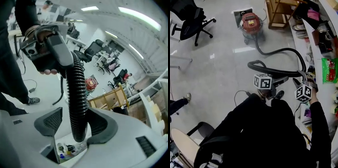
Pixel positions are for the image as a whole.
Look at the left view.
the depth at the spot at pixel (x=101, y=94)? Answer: Looks like 167.7 centimetres.
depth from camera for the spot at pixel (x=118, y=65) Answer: Close to 312.7 centimetres.
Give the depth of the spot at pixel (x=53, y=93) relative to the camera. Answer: 83.9 centimetres, roughly.
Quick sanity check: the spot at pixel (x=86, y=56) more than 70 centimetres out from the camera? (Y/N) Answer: Y
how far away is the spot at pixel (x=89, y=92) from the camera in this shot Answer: It's 95.0 centimetres away.
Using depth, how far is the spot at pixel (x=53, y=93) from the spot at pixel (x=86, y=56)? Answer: Roughly 155.7 centimetres.
